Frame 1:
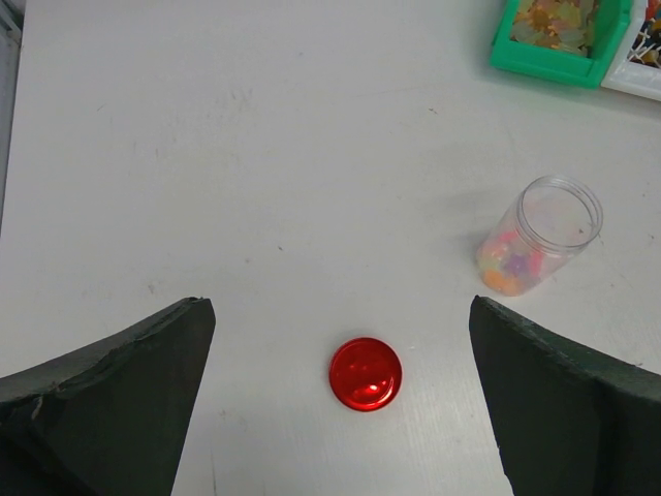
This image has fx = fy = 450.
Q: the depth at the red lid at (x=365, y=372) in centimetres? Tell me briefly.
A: About 39.6 centimetres from the camera.
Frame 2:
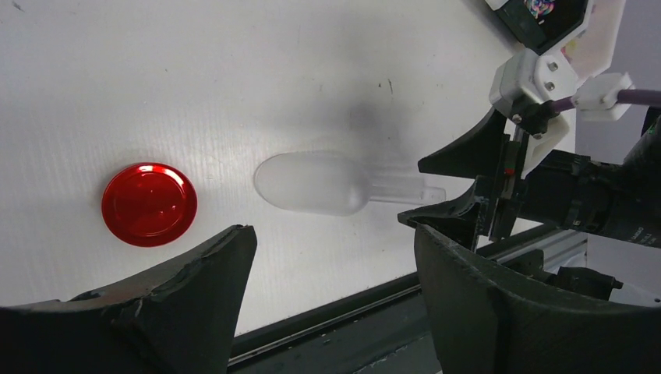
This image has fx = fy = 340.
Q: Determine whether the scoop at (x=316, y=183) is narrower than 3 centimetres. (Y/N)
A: N.
